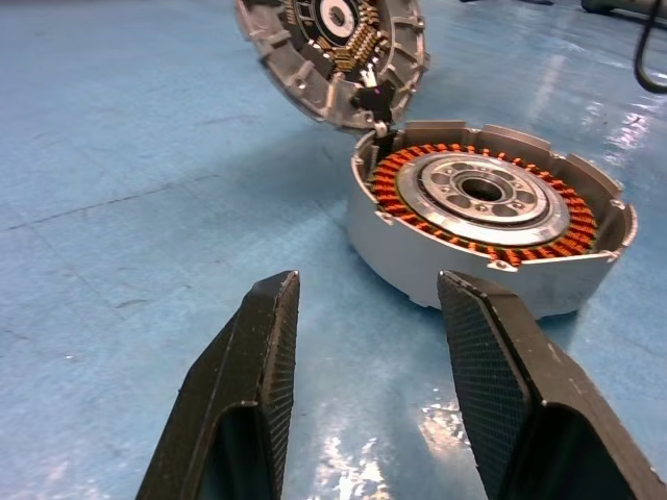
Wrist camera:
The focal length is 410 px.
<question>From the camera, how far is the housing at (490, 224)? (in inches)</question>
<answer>Estimated at 5.2 inches.</answer>
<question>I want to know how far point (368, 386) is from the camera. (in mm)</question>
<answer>111 millimeters or so.</answer>
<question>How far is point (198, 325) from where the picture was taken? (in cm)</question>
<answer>Around 12.0 centimeters.</answer>
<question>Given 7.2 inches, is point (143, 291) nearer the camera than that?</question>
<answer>yes</answer>
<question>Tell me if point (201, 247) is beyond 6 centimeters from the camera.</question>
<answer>yes</answer>
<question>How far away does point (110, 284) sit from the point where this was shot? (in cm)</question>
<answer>About 12.8 centimeters.</answer>
